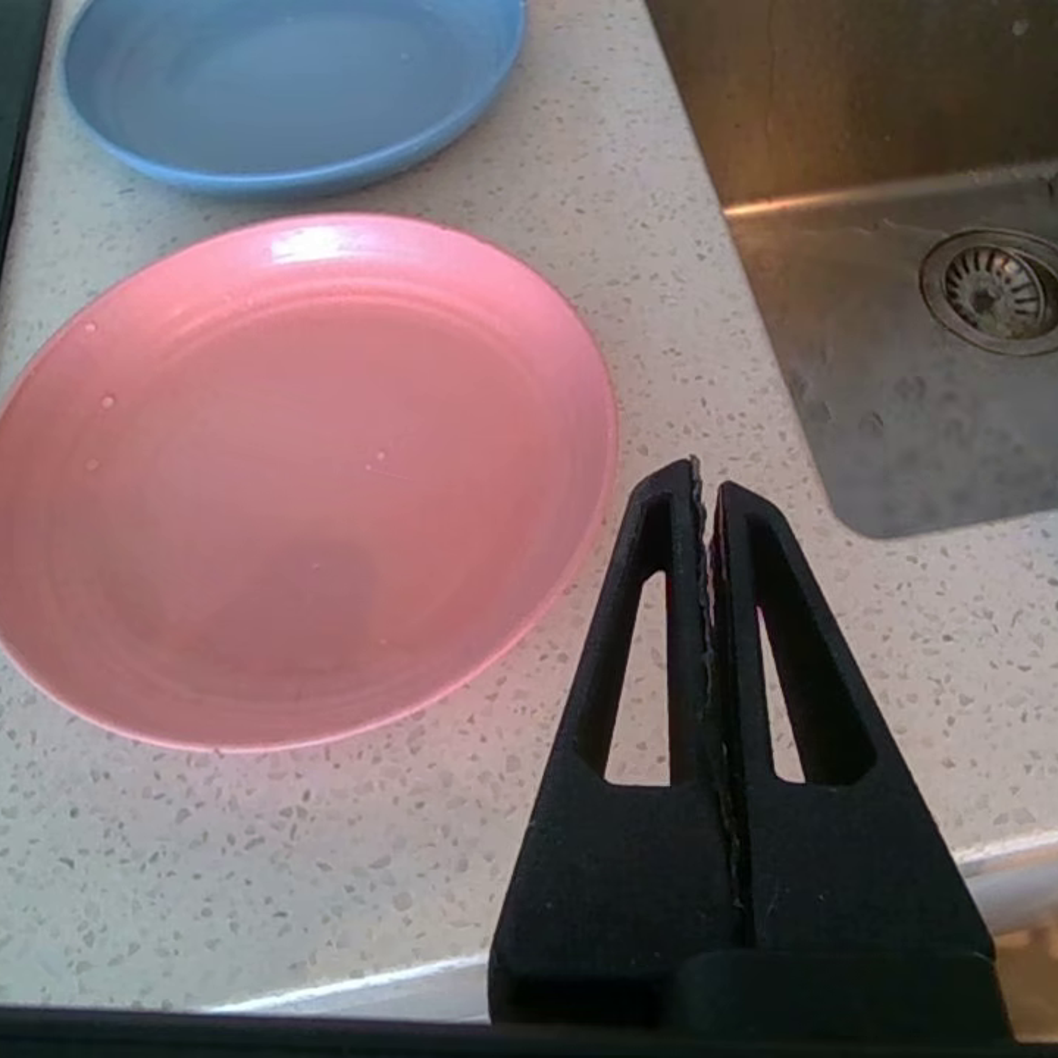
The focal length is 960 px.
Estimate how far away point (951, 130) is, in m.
0.688
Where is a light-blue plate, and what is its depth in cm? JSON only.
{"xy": [252, 97], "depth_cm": 42.5}
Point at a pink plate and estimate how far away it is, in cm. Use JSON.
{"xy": [290, 490], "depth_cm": 31.5}
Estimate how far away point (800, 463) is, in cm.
32.6
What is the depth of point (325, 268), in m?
0.348
